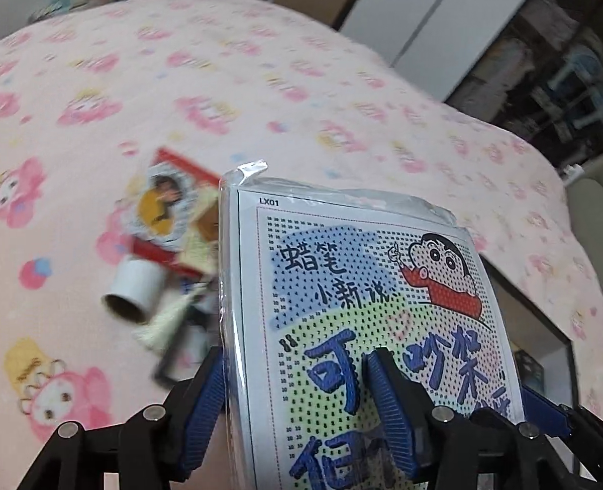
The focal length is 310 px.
* **deeper object, the surface at <80, 202> vs the surface at <444, 177>:** the surface at <444, 177>
* **camera range to the surface at <509, 98>:** 1.47 m
* **measured depth of the surface at <167, 143>:** 0.33 m
* **distance camera to the surface at <96, 390>:** 0.17 m
* **the surface at <96, 390> to the surface at <80, 202> dist:** 0.17 m
* **straight-line distance the surface at <167, 143> to the surface at <81, 328>:** 0.23 m
